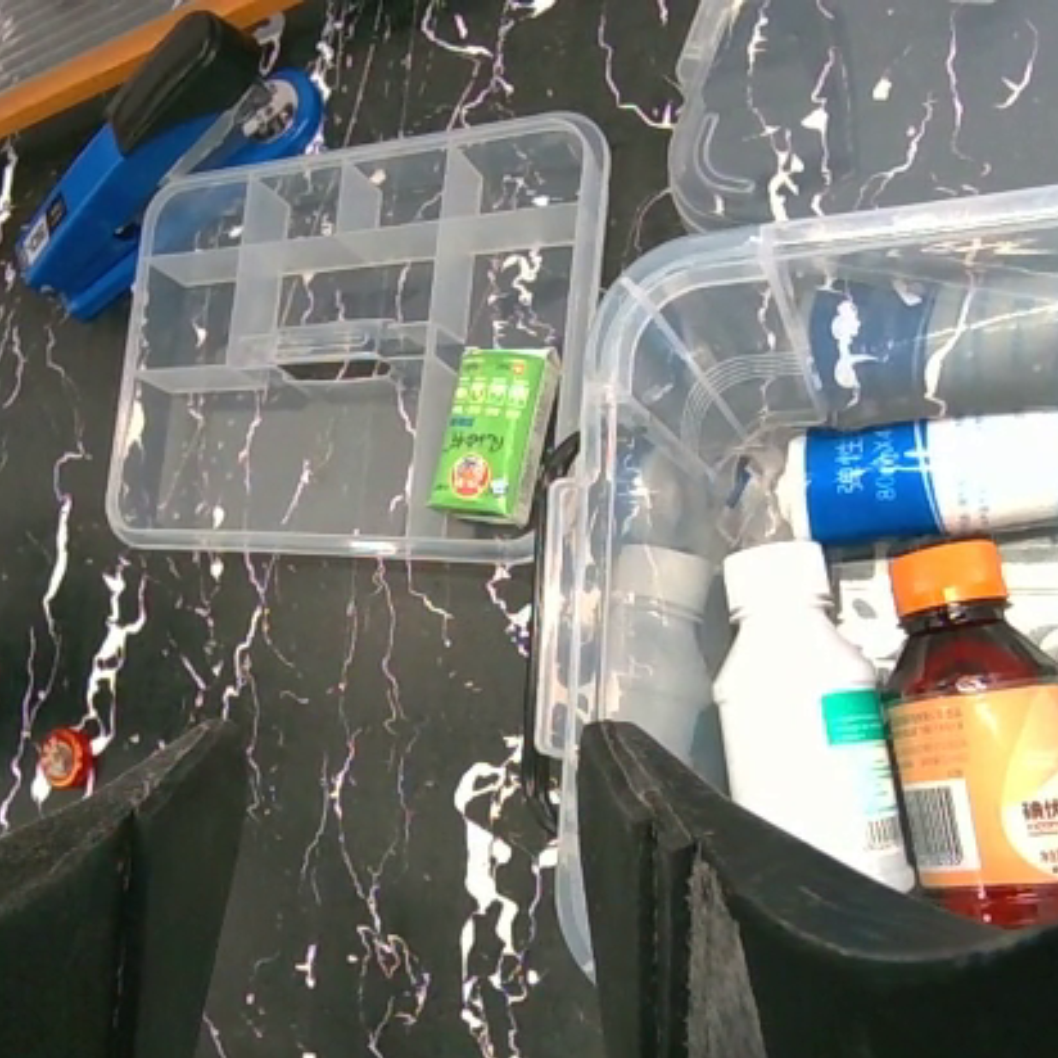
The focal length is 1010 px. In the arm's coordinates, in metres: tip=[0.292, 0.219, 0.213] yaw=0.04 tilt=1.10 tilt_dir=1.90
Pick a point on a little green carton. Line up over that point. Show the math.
Little green carton: pixel (491, 432)
Where the gripper would land: (725, 758)
Gap right in the image ≈ -0.068 m
Gap up in the image ≈ 0.110 m
Image right, in the arm's axes = (cos(yaw), sin(yaw)) = (cos(0.04), sin(0.04)) = (0.999, 0.040)
Image up, in the arm's axes = (-sin(yaw), cos(yaw)) = (-0.040, 0.999)
Move = gap right × image right + gap up × image up = -0.068 × (0.999, 0.040) + 0.110 × (-0.040, 0.999) = (-0.072, 0.107) m
Goal = tip + move = (0.292, 0.219) + (-0.072, 0.107) = (0.220, 0.326) m
Distance to move = √((-0.072)² + 0.107²) = 0.129 m
Lined up before moving (within 0.02 m)? 0.129 ≥ 0.02, so no
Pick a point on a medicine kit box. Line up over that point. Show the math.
Medicine kit box: pixel (597, 412)
Where the gripper would land: (725, 758)
Gap right in the image ≈ 0.003 m
Gap up in the image ≈ 0.075 m
Image right, in the arm's axes = (cos(yaw), sin(yaw)) = (cos(0.04), sin(0.04)) = (0.999, 0.040)
Image up, in the arm's axes = (-sin(yaw), cos(yaw)) = (-0.040, 0.999)
Move = gap right × image right + gap up × image up = 0.003 × (0.999, 0.040) + 0.075 × (-0.040, 0.999) = (0.000, 0.075) m
Goal = tip + move = (0.292, 0.219) + (0.000, 0.075) = (0.292, 0.294) m
Distance to move = √(0.000² + 0.075²) = 0.075 m
Lined up before moving (within 0.02 m)? 0.075 ≥ 0.02, so no
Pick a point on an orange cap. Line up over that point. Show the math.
Orange cap: pixel (948, 576)
Where the gripper would land: (725, 758)
Gap right in the image ≈ 0.069 m
Gap up in the image ≈ 0.046 m
Image right, in the arm's axes = (cos(yaw), sin(yaw)) = (cos(0.04), sin(0.04)) = (0.999, 0.040)
Image up, in the arm's axes = (-sin(yaw), cos(yaw)) = (-0.040, 0.999)
Move = gap right × image right + gap up × image up = 0.069 × (0.999, 0.040) + 0.046 × (-0.040, 0.999) = (0.067, 0.049) m
Goal = tip + move = (0.292, 0.219) + (0.067, 0.049) = (0.359, 0.268) m
Distance to move = √(0.067² + 0.049²) = 0.083 m
Lined up before moving (within 0.02 m)? 0.083 ≥ 0.02, so no
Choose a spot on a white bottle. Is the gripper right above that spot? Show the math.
White bottle: pixel (797, 692)
Where the gripper would land: (725, 758)
Gap right in the image ≈ 0.030 m
Gap up in the image ≈ 0.017 m
Image right, in the arm's axes = (cos(yaw), sin(yaw)) = (cos(0.04), sin(0.04)) = (0.999, 0.040)
Image up, in the arm's axes = (-sin(yaw), cos(yaw)) = (-0.040, 0.999)
Move = gap right × image right + gap up × image up = 0.030 × (0.999, 0.040) + 0.017 × (-0.040, 0.999) = (0.029, 0.018) m
Goal = tip + move = (0.292, 0.219) + (0.029, 0.018) = (0.321, 0.237) m
Distance to move = √(0.029² + 0.018²) = 0.034 m
Lined up (within 0.02 m)? 0.034 ≥ 0.02, so no
